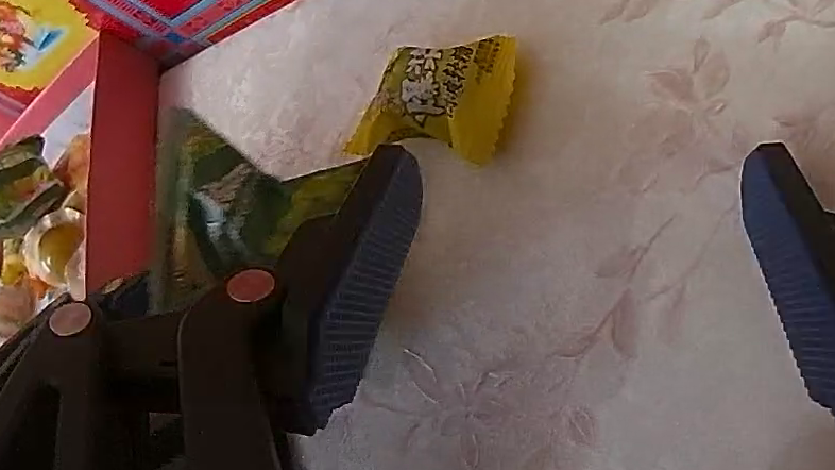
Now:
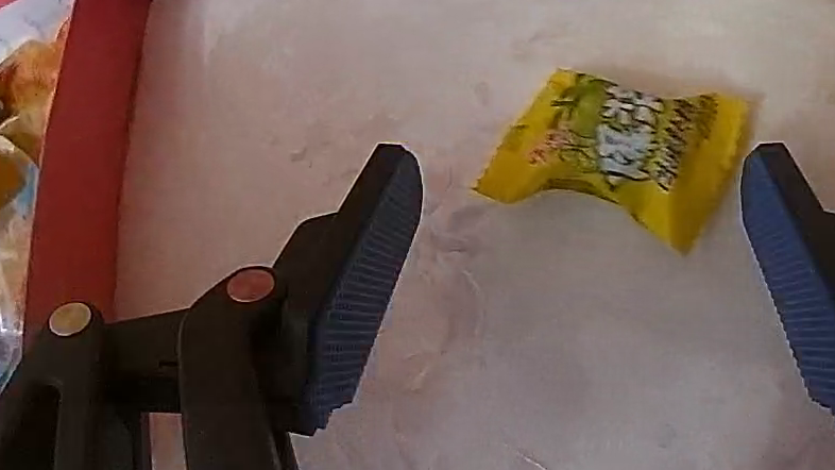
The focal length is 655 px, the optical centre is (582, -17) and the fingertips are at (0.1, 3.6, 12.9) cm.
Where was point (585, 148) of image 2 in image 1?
[394, 99]
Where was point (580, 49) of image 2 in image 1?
[417, 29]
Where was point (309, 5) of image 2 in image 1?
[256, 50]
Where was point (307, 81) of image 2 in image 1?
[259, 107]
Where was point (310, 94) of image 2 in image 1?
[262, 116]
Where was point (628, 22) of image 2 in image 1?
out of view
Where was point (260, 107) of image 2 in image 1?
[232, 135]
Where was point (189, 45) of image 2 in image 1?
[186, 106]
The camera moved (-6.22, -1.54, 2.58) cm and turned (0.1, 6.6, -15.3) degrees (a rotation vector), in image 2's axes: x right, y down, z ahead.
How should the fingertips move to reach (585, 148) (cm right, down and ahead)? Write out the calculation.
Same point in image 1: (394, 99)
Lens distortion: small
With the camera's turn undone = (394, 99) rotated by (-0.1, -6.6, 15.3) degrees = (284, 39)
Shift in x = 284 - 585 = -301 px
Pixels from centre = 284 - 582 = -298 px
Depth = (focal length * move right - pixels from centre * move ahead) / shift = (655 * (-6.22) - (-298) * 2.58) / (-301) = (-4074.1 - (-768.84)) / (-301) = -3305.26 / (-301) = 11.0 cm
Right of the camera = (x - centre x) * depth / focal length = (585 - 582) * 11.0 / 655 = 0.1 cm
Down from the camera = (y - centre y) * depth / focal length = (148 - (-17)) * 11.0 / 655 = 2.8 cm
Offset = (right, down, depth) - fingertips = (0.1, 2.8, 11.0) - (0.1, 3.6, 12.9) = (0.0, -0.8, -1.9) cm
Is that point where the fingertips would close? maybe
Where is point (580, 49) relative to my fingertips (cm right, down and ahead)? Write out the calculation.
Same point in image 1: (417, 29)
Lens distortion: small
With the camera's turn undone = (417, 29) rotated by (-0.1, -6.6, 15.3) degrees = (328, -25)
Shift in x = 328 - 580 = -252 px
Pixels from centre = 328 - 582 = -254 px
Depth = (focal length * move right - pixels from centre * move ahead) / shift = (655 * (-6.22) - (-254) * 2.58) / (-252) = (-4074.1 - (-655.32)) / (-252) = -3418.78 / (-252) = 13.6 cm
Right of the camera = (x - centre x) * depth / focal length = (580 - 582) * 13.6 / 655 = 0.0 cm
Down from the camera = (y - centre y) * depth / focal length = (49 - (-17)) * 13.6 / 655 = 1.4 cm
Offset = (right, down, depth) - fingertips = (0.0, 1.4, 13.6) - (0.1, 3.6, 12.9) = (-0.1, -2.2, 0.7) cm
Is that point where the fingertips would close? no
